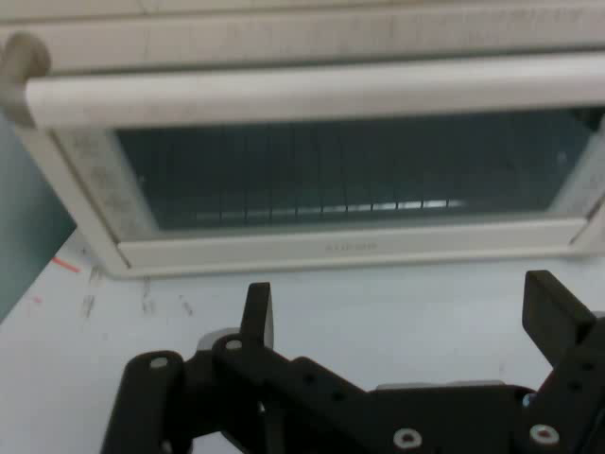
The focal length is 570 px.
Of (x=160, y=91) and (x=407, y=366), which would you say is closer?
(x=160, y=91)

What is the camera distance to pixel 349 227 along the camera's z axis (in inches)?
20.94

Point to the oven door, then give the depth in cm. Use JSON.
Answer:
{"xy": [350, 181], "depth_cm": 57.5}

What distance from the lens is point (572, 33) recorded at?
0.301 meters

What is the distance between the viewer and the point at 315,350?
0.521m

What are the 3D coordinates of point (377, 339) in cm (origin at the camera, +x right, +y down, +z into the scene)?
(6.8, 10.4, 52.6)

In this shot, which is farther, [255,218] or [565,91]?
[255,218]

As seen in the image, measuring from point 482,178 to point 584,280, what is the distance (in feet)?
0.451

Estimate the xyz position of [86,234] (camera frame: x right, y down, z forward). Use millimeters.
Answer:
(-174, 6, 463)

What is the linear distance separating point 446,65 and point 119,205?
0.905ft

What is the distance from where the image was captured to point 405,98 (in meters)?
0.281

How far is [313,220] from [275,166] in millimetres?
76

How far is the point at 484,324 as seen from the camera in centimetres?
53.2

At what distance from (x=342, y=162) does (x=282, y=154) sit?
2.50 inches

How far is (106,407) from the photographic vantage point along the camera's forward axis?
1.633ft

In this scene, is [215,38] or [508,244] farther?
[508,244]

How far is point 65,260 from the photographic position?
577mm

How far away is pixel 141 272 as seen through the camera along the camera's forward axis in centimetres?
52.7
